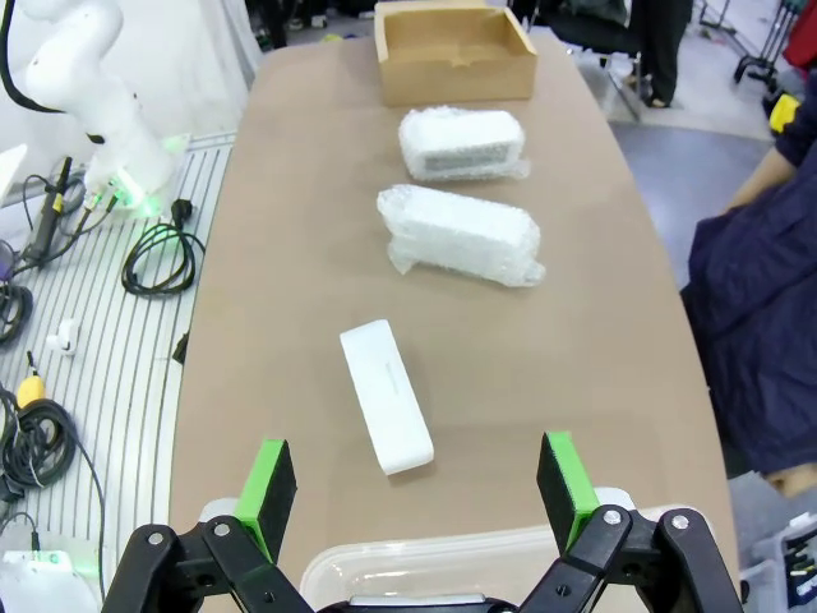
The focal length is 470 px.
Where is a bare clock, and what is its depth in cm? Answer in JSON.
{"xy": [384, 396], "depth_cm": 39.7}
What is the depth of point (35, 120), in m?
1.378
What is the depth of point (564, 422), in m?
0.449
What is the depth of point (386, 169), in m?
0.625
